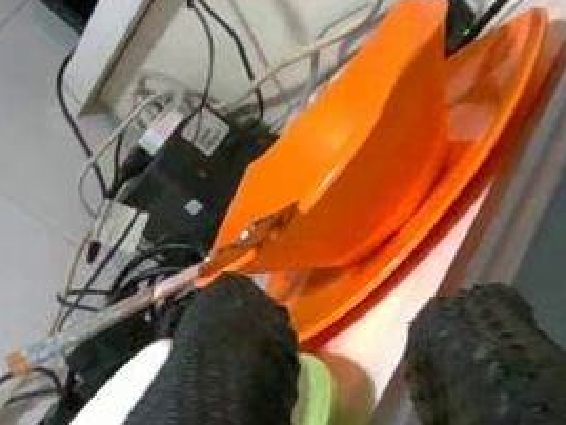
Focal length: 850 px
Prompt: Is pixel (518, 131) nearer the camera than pixel (49, 238) is? Return a boolean.
Response: true

Prompt: Do you think pixel (85, 360) or pixel (535, 224) is closer to the camera?
Response: pixel (535, 224)

Prompt: How far back from the lens is pixel (461, 253)? A rough figure will do. Spell it out.
Response: thirty-four centimetres

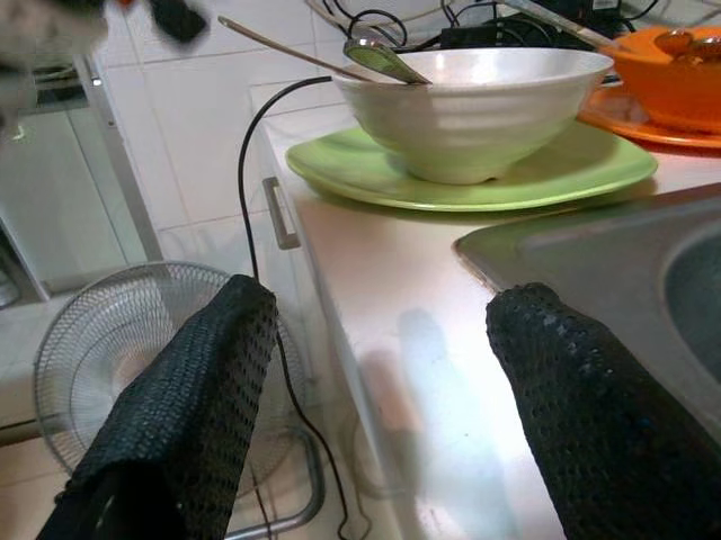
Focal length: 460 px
Prompt: Is pixel (586, 162) nearer the camera than pixel (500, 309) is? Return a boolean.
Response: false

Prompt: Do you think pixel (375, 367) or pixel (642, 96) is closer to the camera?
Response: pixel (375, 367)

Prompt: How far back from the lens is pixel (475, 71)? A rough figure will do. Spell it out.
Response: thirty-four centimetres

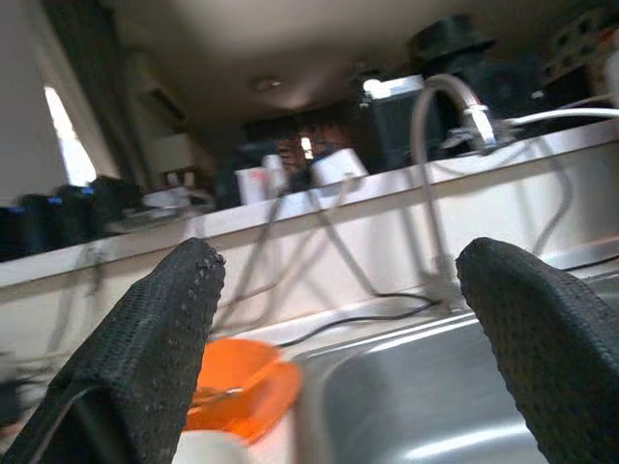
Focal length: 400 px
Prompt: Is pixel (475, 213) nearer the camera than pixel (574, 315) is? Return a boolean.
Response: false

Prompt: How far back from the lens is pixel (96, 204)? A rough figure will do. Spell it out.
Response: sixty-six centimetres

